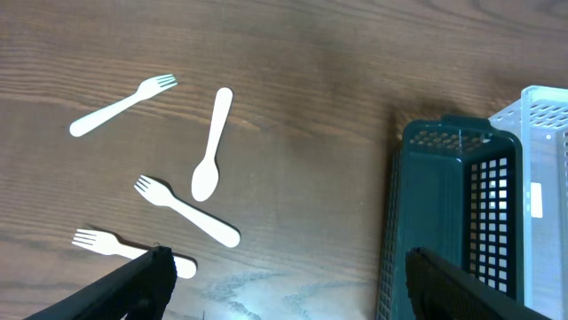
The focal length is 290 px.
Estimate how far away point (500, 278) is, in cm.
31.4
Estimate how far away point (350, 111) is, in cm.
40.8
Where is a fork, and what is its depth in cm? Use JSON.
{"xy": [158, 84], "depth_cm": 41.3}
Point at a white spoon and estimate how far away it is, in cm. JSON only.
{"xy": [206, 173], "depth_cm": 38.9}
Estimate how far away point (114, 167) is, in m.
0.392
